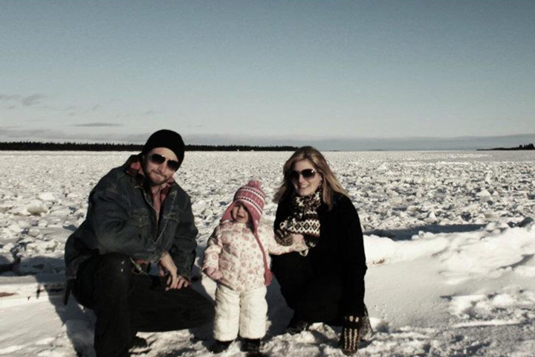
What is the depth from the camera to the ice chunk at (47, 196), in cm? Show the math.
Edges: (37, 197), (55, 197)
Physical size across the view ≈ 34.0 cm
Size in the image = 55 - 37 = 18 px
Focal length ≈ 480 px
Distance = focal length · physical size / size in the image = 480 · 34.0 / 18 = 906.7 cm
